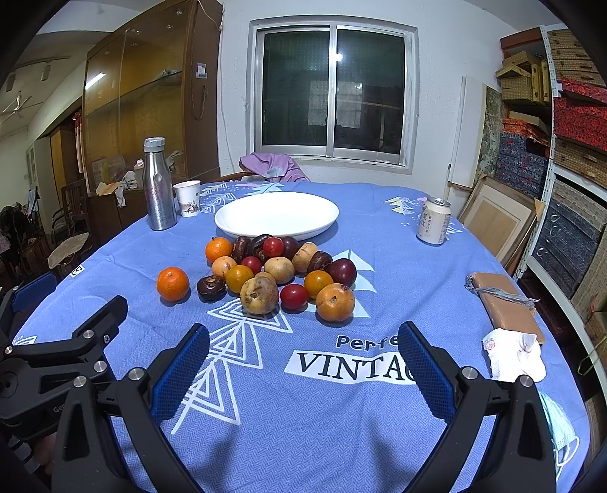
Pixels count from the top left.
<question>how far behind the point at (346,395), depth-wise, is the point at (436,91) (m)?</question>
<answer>0.907 meters</answer>
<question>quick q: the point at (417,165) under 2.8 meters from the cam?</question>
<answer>Yes</answer>
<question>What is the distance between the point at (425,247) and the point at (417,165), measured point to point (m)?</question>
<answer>1.281 meters</answer>
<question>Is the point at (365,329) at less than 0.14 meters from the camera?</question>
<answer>No</answer>
